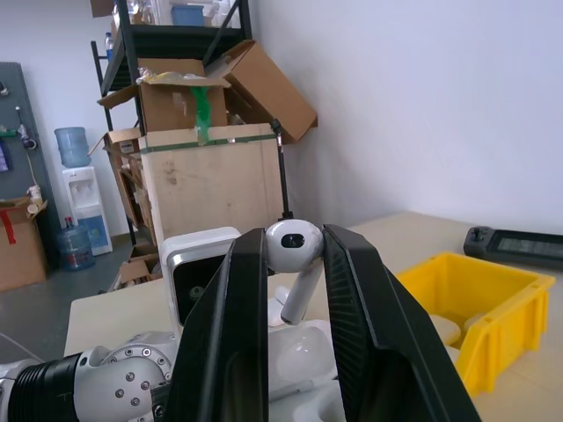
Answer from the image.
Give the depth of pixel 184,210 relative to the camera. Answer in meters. Estimated at 1.040 m.
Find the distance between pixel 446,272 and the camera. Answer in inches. Close to 17.4 in.
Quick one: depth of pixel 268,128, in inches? Roughly 43.7 in.
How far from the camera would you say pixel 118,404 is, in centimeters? That's 22.8 cm.
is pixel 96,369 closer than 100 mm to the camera no
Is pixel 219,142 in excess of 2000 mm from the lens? no
